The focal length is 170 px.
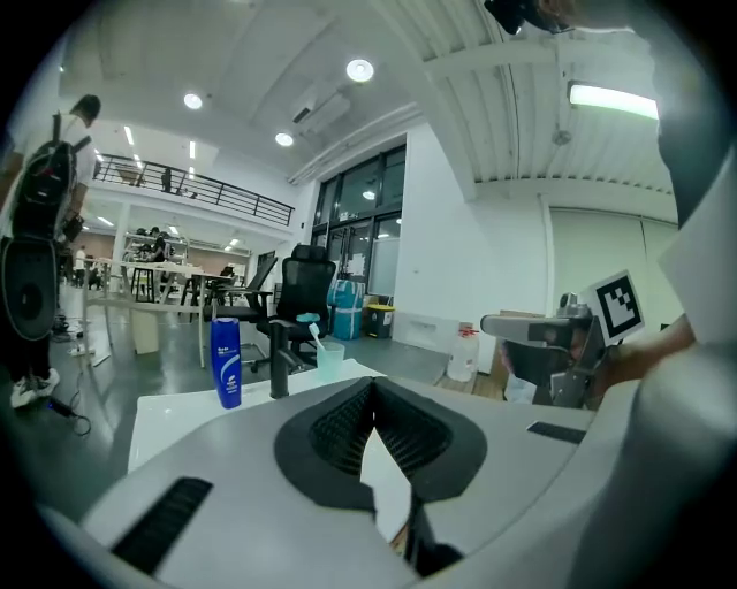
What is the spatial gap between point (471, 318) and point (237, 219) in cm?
607.7

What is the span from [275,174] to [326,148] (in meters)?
2.01

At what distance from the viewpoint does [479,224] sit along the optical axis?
224.4 cm

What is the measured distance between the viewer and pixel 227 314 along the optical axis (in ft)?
3.73

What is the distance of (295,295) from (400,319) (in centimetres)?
179.6

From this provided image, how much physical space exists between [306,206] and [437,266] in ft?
15.32

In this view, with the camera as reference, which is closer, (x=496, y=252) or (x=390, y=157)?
(x=496, y=252)

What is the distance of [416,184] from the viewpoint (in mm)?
2914

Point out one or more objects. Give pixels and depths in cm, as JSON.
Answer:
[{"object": "blue bottle", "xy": [226, 364], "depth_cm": 24.5}, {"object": "cup", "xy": [328, 361], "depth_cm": 43.8}, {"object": "faucet", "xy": [278, 375], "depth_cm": 32.7}]

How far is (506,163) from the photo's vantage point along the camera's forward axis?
1.61m

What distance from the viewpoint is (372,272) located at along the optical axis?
12.554ft

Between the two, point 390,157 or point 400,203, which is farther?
point 390,157

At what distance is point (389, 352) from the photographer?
2188 mm

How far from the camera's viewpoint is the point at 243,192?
422.5 cm

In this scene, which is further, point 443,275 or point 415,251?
point 415,251

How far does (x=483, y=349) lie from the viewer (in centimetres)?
206.2

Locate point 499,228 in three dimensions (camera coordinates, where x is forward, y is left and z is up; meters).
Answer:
(2.074, -1.861, 0.923)

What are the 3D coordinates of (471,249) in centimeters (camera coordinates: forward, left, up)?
(231.5, -150.7, 64.3)
